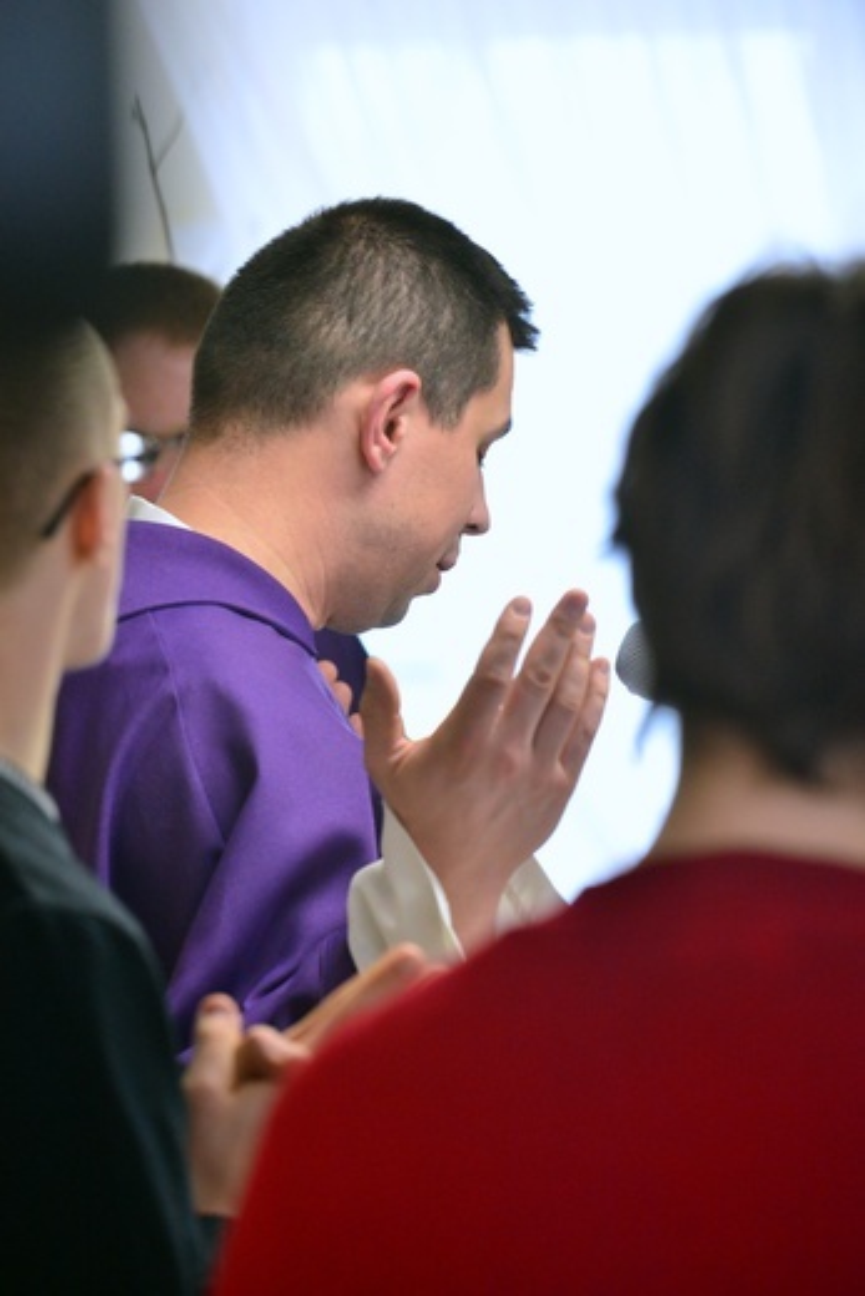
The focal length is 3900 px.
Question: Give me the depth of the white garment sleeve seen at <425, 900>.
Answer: The white garment sleeve seen at <425, 900> sits about 181.1 cm away.

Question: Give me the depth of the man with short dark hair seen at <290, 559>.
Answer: The man with short dark hair seen at <290, 559> sits about 209.6 cm away.

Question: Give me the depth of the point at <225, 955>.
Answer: The point at <225, 955> sits about 186.9 cm away.

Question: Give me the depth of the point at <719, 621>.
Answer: The point at <719, 621> sits about 129.7 cm away.

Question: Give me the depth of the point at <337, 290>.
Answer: The point at <337, 290> sits about 215.2 cm away.

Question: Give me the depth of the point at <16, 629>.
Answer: The point at <16, 629> sits about 148.0 cm away.

